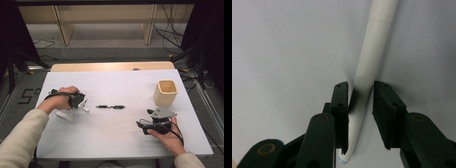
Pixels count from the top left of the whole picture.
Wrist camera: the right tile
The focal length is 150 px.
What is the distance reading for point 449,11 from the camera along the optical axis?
3.03 inches

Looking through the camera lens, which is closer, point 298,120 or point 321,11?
point 321,11

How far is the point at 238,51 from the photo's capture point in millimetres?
149

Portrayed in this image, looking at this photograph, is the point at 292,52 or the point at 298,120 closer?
the point at 292,52

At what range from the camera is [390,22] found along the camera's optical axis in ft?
0.276

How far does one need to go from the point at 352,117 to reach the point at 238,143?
0.216m

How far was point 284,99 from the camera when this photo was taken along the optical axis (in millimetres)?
153

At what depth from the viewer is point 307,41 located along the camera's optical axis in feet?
0.382

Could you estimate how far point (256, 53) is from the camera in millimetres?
142

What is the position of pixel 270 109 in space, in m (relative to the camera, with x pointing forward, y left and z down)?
(0.168, 0.080, 0.028)

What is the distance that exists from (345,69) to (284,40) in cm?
5.6

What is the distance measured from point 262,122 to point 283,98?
5.8cm

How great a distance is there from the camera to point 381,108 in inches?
3.22

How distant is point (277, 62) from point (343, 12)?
7.6 centimetres

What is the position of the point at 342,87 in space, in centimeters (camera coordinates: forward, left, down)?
(9.1, 0.1, 0.2)

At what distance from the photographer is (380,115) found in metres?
0.085

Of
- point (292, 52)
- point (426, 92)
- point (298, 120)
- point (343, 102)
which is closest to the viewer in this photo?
point (343, 102)
